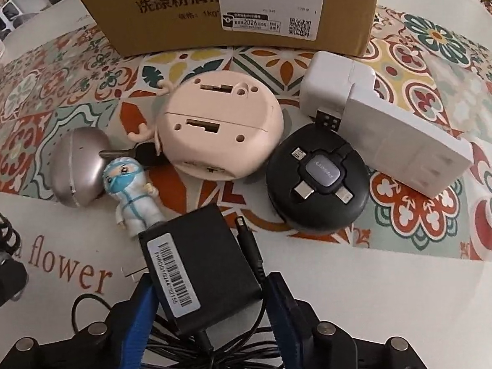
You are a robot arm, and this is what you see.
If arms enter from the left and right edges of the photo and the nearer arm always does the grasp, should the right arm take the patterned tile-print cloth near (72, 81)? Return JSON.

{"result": "no"}

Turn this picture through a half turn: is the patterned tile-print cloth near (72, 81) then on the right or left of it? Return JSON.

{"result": "right"}

